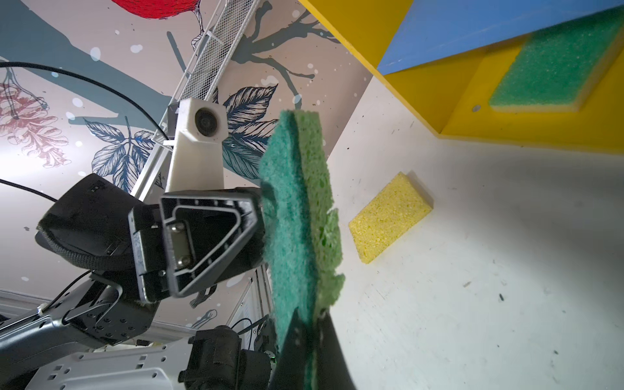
Q1. Tell me how far into the scene the point at (510, 168) sits, measured from the camera. Write numbers in words.
A1. Nine inches.

Q2. What margin of depth does the point at (558, 111) have over the point at (148, 286)? Write numbers in words.
A2. Two inches.

Q3. Checking: how far is the point at (242, 88) from the point at (510, 168)? Write numbers in words.
A3. Twenty-two inches.

